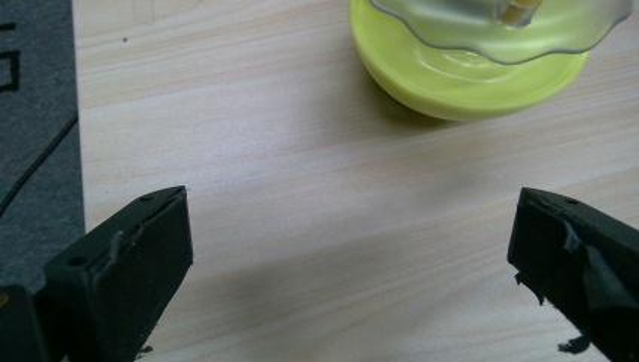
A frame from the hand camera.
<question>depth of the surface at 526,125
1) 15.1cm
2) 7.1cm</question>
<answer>1</answer>
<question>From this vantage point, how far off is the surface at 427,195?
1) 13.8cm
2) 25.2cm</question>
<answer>1</answer>
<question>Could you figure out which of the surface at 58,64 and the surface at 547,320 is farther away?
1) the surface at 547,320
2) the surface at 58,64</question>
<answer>2</answer>
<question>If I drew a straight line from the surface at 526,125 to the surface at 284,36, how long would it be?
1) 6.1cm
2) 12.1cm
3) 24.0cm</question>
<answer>2</answer>
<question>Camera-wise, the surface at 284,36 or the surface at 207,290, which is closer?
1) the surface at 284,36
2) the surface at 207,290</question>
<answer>2</answer>
